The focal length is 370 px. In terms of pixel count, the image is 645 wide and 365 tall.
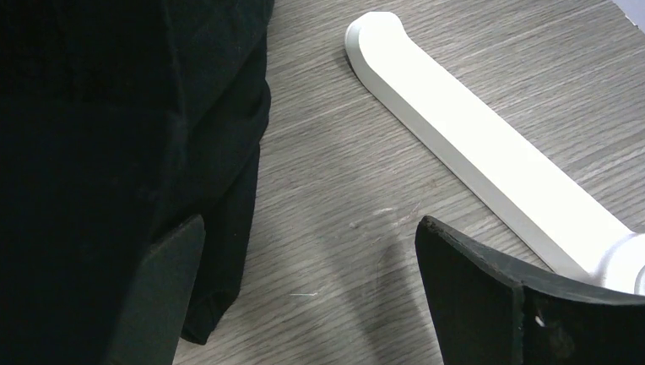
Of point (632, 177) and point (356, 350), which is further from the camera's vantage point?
point (632, 177)

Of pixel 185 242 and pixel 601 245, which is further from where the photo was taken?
pixel 601 245

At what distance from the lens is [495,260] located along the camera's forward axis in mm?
96

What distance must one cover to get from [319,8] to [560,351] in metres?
0.219

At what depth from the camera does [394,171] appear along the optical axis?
0.190 metres

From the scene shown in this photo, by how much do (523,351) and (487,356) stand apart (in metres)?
0.017

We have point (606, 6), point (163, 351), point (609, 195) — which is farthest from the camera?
point (606, 6)

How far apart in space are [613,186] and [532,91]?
0.208 feet

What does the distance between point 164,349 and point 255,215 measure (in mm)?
81

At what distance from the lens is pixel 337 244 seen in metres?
0.177

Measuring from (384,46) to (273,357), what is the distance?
0.161 meters

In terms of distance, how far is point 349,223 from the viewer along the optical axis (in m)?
0.181

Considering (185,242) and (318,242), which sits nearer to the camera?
(185,242)

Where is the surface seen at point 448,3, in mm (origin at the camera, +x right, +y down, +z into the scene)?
(79, -112, 228)

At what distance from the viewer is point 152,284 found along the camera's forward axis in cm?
10.2

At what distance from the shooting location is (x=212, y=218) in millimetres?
162

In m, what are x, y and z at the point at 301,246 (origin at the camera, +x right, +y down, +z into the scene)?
(-0.010, 0.031, 0.177)

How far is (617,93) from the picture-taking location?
0.204 m

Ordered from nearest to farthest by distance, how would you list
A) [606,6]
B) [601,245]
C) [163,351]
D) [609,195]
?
[163,351]
[601,245]
[609,195]
[606,6]

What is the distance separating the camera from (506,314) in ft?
0.263

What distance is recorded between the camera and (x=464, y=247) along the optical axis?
107 millimetres

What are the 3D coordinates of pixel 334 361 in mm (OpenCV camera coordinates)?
(5, 78, 160)

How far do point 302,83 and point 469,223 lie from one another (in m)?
0.117
